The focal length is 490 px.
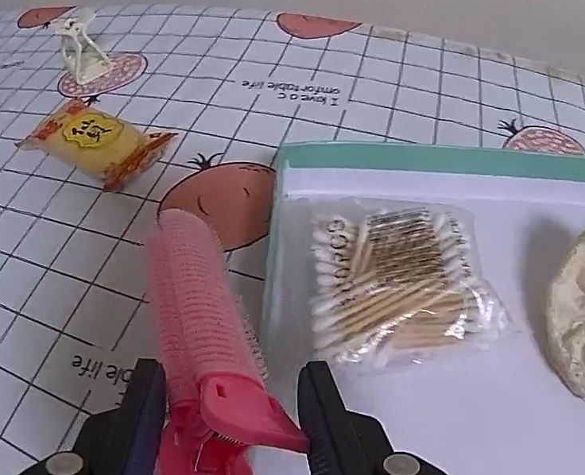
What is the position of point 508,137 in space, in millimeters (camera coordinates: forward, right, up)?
(288, 140, 63)

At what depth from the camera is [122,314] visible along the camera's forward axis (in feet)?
0.705

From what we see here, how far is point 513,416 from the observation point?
17.8 cm

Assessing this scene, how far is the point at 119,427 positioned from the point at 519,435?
0.528 ft

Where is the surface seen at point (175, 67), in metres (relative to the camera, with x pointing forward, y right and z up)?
(0.345, -0.086, 0.128)

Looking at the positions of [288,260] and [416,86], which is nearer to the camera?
[288,260]

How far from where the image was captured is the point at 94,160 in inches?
9.84

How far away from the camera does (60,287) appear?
0.736 ft

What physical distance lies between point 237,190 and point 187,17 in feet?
0.732

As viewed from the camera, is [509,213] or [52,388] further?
[509,213]

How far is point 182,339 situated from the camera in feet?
0.418

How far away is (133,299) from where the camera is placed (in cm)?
22.0

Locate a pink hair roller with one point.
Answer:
(206, 321)

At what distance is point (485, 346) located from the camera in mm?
198

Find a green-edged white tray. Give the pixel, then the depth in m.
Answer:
(456, 160), 0.240 m

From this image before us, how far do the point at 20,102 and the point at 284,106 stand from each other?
21.1cm

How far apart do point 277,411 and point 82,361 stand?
0.131 meters

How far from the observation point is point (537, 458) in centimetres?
16.6

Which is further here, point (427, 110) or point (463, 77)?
point (463, 77)
